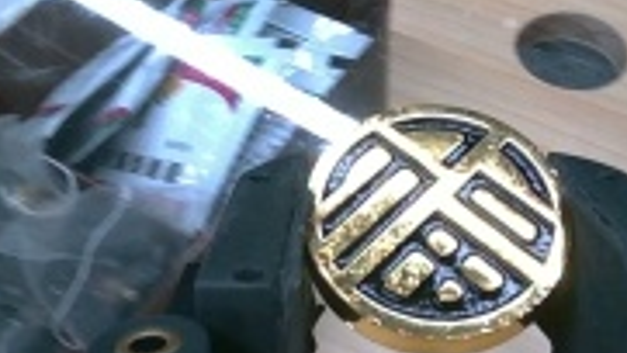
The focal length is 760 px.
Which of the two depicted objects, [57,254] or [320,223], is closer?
[320,223]

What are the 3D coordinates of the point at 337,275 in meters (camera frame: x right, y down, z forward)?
(0.003, 0.011, 0.087)

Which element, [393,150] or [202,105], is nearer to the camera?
[393,150]

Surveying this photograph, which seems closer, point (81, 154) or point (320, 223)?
point (320, 223)

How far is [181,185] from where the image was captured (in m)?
0.243

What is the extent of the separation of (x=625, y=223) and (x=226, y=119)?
0.183 metres

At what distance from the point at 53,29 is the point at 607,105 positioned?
225 mm

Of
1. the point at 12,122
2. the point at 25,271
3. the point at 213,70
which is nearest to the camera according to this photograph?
the point at 25,271

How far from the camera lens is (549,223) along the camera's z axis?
8.7cm

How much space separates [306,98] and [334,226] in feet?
0.532

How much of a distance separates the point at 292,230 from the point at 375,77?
0.623ft

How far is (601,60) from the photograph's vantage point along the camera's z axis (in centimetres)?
32.2

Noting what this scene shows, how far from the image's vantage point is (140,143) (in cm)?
26.2

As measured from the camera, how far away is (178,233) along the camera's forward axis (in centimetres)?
21.7

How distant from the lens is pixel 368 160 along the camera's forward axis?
0.094m

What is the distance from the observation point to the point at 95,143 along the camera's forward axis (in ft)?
0.833

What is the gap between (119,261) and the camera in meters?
0.214

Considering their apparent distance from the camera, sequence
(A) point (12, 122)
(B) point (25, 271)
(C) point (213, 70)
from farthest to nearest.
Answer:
(C) point (213, 70) → (A) point (12, 122) → (B) point (25, 271)

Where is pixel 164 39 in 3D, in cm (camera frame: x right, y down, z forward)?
(-5.3, -4.9, 27.4)

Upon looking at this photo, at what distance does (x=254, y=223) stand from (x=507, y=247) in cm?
2.9

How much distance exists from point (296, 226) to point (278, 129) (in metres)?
0.163

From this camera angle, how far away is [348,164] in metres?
0.094

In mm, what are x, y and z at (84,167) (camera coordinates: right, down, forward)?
(-74, -3, 250)
